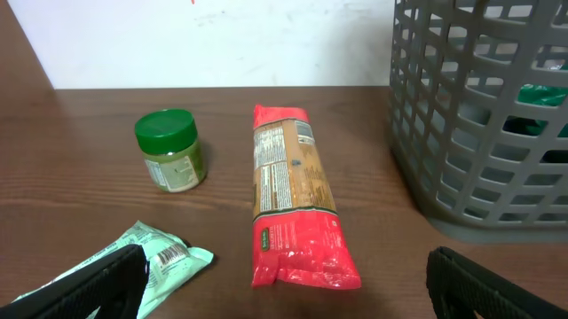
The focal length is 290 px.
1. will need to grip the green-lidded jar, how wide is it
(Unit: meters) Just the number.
0.061
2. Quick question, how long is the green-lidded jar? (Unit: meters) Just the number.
0.098
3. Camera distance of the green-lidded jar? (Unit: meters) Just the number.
0.316
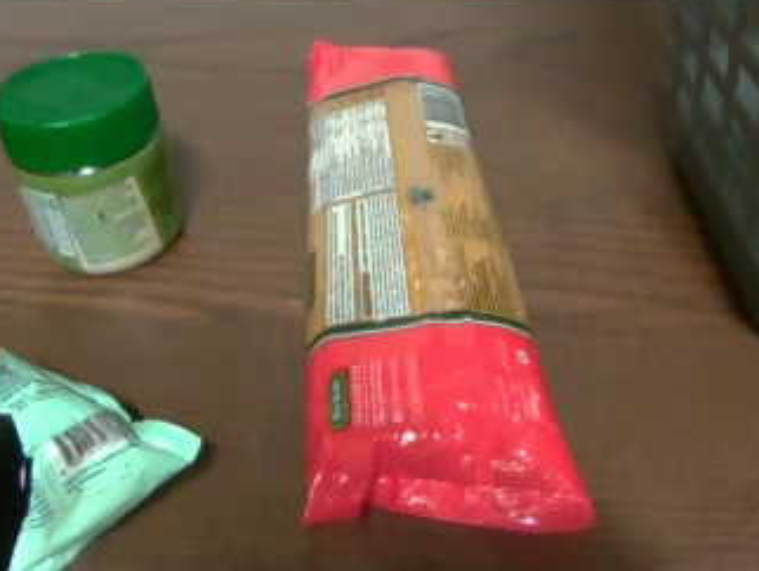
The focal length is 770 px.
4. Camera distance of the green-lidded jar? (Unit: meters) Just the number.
0.316
